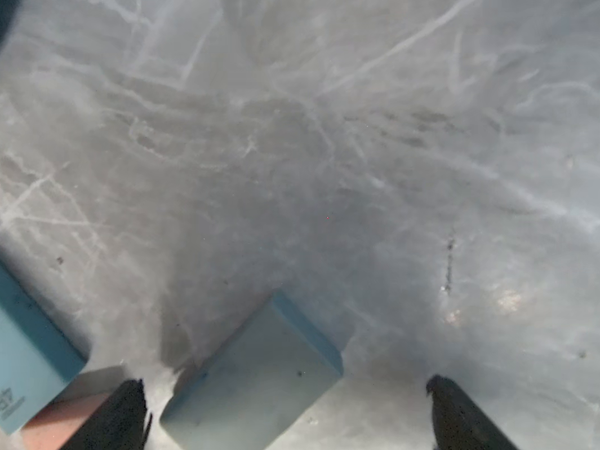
What vertical jog, in the gripper frame, puts the fingertips in line with the grey-blue eraser near (275, 367)? Report lengths in centimetres.
up: 0.7
How far is the grey-blue eraser near (275, 367) displaced sideways from the gripper fingers? Report lengths in centimetres.
left: 0.4
